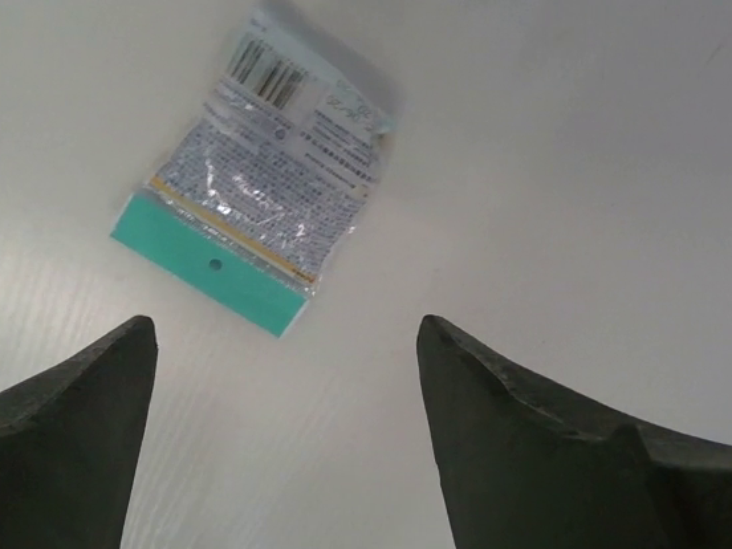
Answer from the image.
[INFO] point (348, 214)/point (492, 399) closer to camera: Point (492, 399).
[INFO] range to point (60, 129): 18.9 centimeters.
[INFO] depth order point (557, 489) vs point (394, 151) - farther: Point (394, 151).
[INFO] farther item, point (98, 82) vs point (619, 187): Point (619, 187).
